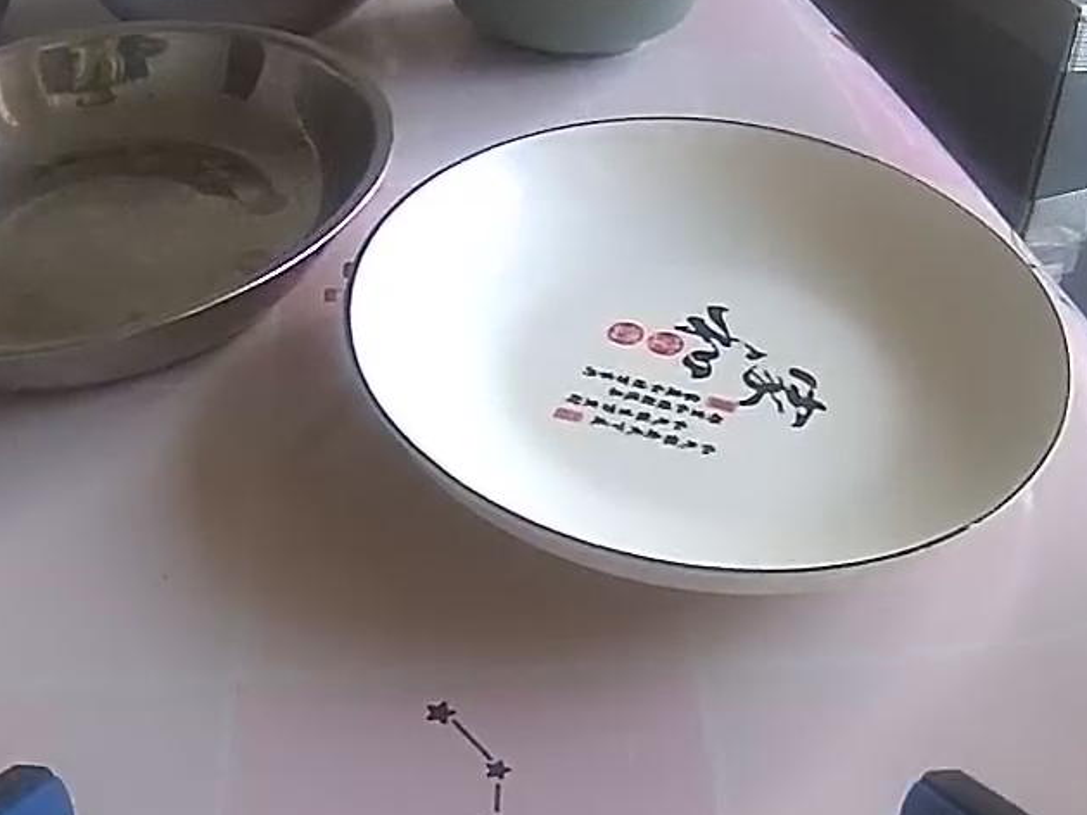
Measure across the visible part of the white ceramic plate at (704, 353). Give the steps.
Real size ≈ 18.2 cm
Opposite edges: (345, 320), (1065, 387)
Size in pixels = sqrt((1065 - 345)^2 + (387 - 320)^2) = 723 px
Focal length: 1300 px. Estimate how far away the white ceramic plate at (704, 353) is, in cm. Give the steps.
Distance from the camera = focal length * real size / size in pixels = 1300 * 18.2 / 723 = 32.7 cm
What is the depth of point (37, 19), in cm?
52.8
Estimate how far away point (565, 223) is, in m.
0.37
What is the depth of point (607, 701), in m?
0.27
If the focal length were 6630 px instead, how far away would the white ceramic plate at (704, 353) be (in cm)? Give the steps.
Distance from the camera = focal length * real size / size in pixels = 6630 * 18.2 / 723 = 166.9 cm
